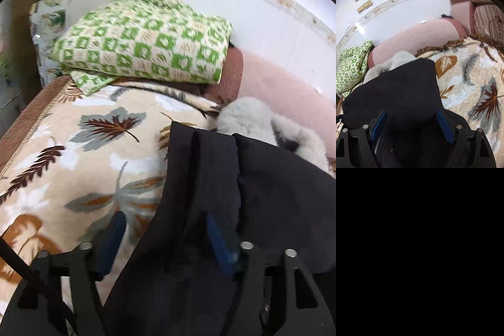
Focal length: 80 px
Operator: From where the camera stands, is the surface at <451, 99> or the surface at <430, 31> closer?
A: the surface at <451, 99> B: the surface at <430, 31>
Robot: A: the surface at <451, 99>
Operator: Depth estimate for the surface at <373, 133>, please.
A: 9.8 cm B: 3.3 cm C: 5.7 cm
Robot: C: 5.7 cm
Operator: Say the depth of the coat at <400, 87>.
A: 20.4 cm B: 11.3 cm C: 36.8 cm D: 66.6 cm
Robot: A: 20.4 cm
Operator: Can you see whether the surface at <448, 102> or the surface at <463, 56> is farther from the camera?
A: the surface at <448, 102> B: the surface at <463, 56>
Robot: B: the surface at <463, 56>
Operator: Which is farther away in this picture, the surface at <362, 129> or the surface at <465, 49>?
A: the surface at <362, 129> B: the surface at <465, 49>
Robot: B: the surface at <465, 49>
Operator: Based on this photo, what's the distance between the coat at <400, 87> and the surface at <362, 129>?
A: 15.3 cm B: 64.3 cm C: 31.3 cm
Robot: A: 15.3 cm
